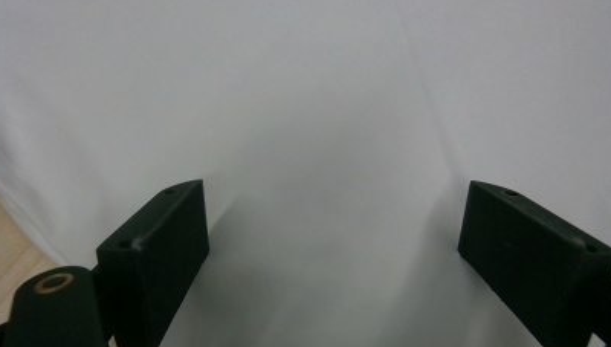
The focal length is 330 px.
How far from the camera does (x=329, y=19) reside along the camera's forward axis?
14.1cm

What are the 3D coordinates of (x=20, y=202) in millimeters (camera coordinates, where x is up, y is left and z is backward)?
(-10, 96, -111)

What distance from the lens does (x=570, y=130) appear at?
0.12m

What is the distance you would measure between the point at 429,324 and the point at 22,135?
15.4 cm

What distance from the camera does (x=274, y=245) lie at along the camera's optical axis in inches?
4.14

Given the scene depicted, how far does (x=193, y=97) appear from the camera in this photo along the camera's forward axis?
0.415 ft

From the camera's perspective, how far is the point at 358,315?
0.10m

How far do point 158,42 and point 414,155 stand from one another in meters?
0.11

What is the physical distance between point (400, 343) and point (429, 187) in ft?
0.16

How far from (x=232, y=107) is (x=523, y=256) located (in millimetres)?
101

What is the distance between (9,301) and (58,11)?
119 millimetres

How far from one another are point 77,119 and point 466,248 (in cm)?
14.2

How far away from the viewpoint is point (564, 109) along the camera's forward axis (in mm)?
124

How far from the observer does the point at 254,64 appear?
0.13 metres

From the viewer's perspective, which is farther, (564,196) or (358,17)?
(358,17)

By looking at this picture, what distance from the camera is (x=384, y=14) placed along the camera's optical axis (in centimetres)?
14.2

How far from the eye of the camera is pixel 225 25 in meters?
0.14

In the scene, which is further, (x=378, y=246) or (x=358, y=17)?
(x=358, y=17)

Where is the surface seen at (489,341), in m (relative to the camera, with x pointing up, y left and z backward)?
(-0.048, -0.053, -0.094)

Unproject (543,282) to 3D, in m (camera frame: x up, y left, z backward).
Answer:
(-0.022, -0.048, -0.066)
